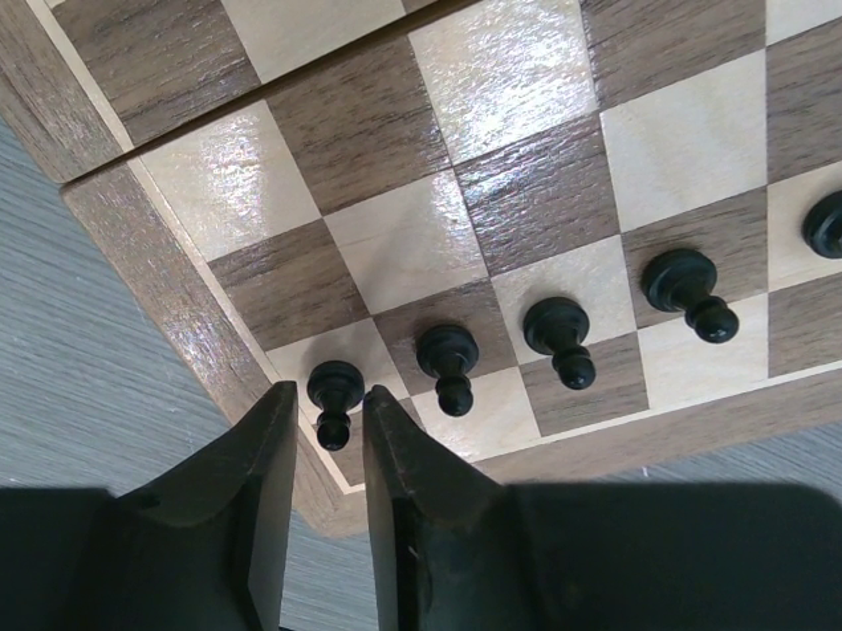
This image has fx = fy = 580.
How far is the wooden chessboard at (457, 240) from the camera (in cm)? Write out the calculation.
True span ≈ 16.3 cm
Endpoints: (96, 240), (801, 240)
Apparent span = 801 − 96 = 705 px
Depth = focal length × true span / apparent span = 580 × 16.3 / 705 = 13.4 cm
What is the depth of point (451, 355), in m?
0.144
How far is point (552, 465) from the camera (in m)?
0.176
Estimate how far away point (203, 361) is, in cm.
15.6
